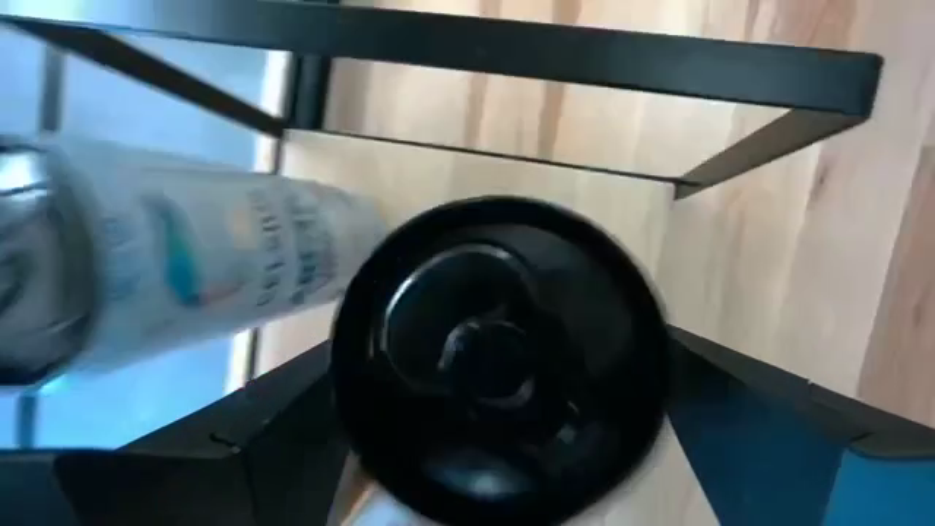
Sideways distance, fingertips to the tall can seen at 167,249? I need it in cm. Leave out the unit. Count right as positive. -7.6
